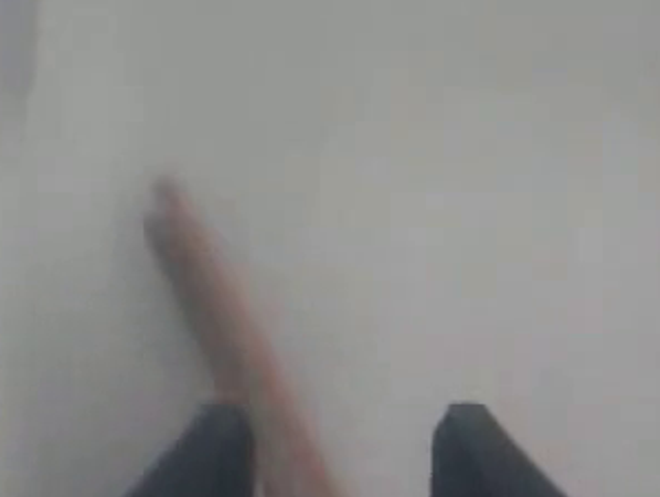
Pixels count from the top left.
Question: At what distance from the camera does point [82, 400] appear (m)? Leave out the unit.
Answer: 0.300

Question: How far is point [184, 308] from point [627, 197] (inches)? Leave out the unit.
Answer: 5.4

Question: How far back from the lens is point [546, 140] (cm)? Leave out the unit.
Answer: 32.7

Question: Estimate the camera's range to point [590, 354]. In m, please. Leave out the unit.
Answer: 0.325

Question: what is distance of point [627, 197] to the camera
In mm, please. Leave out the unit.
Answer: 330

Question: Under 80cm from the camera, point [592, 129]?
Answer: yes

